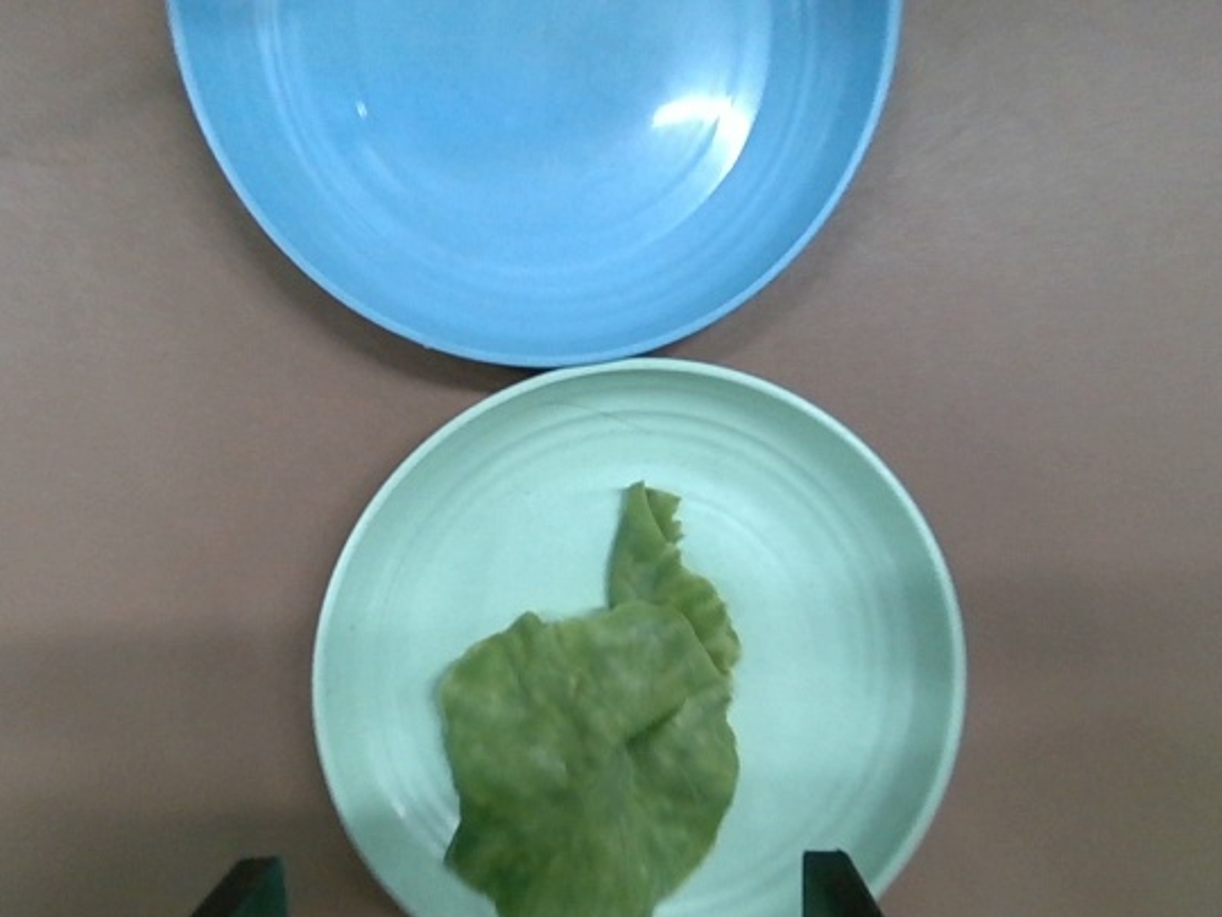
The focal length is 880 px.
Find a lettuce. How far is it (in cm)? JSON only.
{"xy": [596, 759], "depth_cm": 26.8}
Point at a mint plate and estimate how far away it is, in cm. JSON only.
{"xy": [852, 589], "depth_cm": 27.8}
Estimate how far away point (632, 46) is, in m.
0.261
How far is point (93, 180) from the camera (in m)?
0.265
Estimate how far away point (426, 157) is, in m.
0.261
